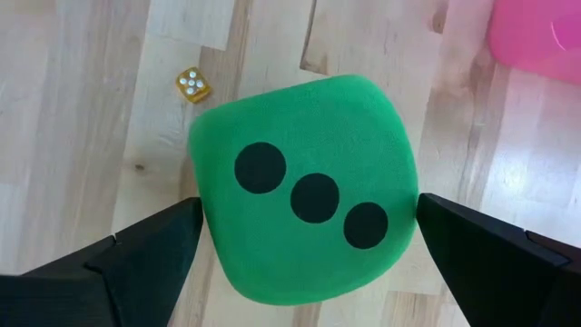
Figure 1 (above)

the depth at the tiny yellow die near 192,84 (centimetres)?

The distance from the camera to the tiny yellow die near 192,84 comes out to 15.5 centimeters.

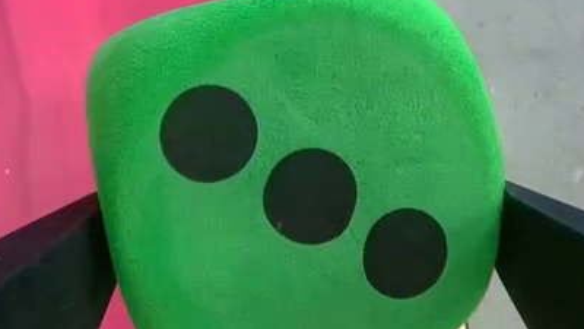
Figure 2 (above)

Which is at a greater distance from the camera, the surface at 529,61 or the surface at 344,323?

Comparing the surface at 529,61 with the surface at 344,323, the object at greater depth is the surface at 529,61.

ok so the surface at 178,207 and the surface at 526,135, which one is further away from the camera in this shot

Of the surface at 178,207 and the surface at 526,135, the one farther from the camera is the surface at 526,135.

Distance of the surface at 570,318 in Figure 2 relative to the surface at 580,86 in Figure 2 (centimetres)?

The estimated distance from the surface at 570,318 in Figure 2 to the surface at 580,86 in Figure 2 is 130.3 centimeters.

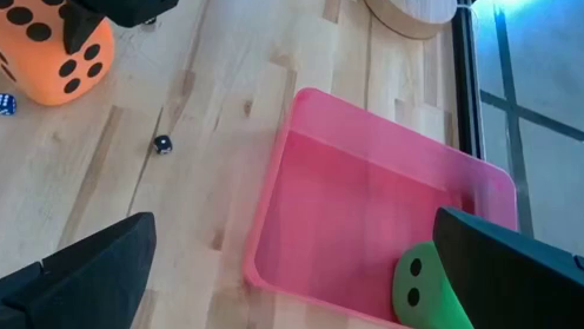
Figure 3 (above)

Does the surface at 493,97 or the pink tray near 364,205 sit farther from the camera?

Measured from the camera, the farther of the surface at 493,97 and the pink tray near 364,205 is the surface at 493,97.

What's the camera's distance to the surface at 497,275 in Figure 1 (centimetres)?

Measured from the camera, the surface at 497,275 in Figure 1 is 7.3 centimeters away.

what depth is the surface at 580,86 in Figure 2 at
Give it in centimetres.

The distance from the camera to the surface at 580,86 in Figure 2 is 118.8 centimeters.

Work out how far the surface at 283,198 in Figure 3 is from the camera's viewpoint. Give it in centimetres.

The distance between the lens and the surface at 283,198 in Figure 3 is 38.7 centimeters.

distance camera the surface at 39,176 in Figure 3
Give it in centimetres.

The surface at 39,176 in Figure 3 has a depth from the camera of 31.1 centimeters.

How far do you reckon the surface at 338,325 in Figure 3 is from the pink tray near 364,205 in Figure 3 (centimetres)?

The real-world distance between the surface at 338,325 in Figure 3 and the pink tray near 364,205 in Figure 3 is approximately 12.5 centimeters.

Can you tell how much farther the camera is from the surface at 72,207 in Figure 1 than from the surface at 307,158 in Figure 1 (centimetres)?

Along the depth axis, the surface at 72,207 in Figure 1 lies beyond the surface at 307,158 in Figure 1 by 6.0 centimeters.

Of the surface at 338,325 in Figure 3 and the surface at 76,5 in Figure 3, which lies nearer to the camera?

Comparing the surface at 338,325 in Figure 3 and the surface at 76,5 in Figure 3, the smaller distance from the camera belongs to the surface at 76,5 in Figure 3.

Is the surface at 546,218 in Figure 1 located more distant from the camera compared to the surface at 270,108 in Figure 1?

yes

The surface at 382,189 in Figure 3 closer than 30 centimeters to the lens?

no

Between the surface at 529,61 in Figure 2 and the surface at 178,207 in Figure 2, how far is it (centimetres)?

Taking depth into account, the surface at 178,207 in Figure 2 and the surface at 529,61 in Figure 2 are 125.0 centimeters apart.

